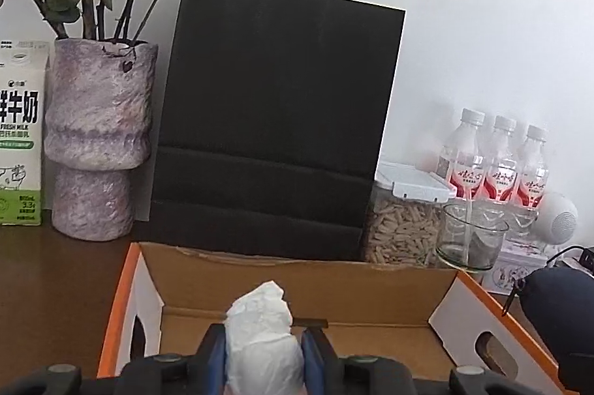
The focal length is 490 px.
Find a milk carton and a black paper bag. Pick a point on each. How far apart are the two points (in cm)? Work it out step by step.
Milk carton: pixel (17, 152), depth: about 54.5 cm
Black paper bag: pixel (278, 120), depth: about 54.6 cm
Difference across the image: about 32.4 cm
Depth difference = 54.6 - 54.5 = 0.1 cm
Straight-line distance = sqrt(difference across the image^2 + depth difference^2) = sqrt(32.4^2 + 0.1^2) = 32.4 cm
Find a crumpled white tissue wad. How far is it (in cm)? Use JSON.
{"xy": [263, 354], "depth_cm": 13.1}
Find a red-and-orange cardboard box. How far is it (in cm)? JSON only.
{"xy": [408, 302], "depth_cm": 48.6}
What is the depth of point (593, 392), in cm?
18.0
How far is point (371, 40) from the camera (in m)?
0.52
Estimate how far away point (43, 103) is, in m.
0.54
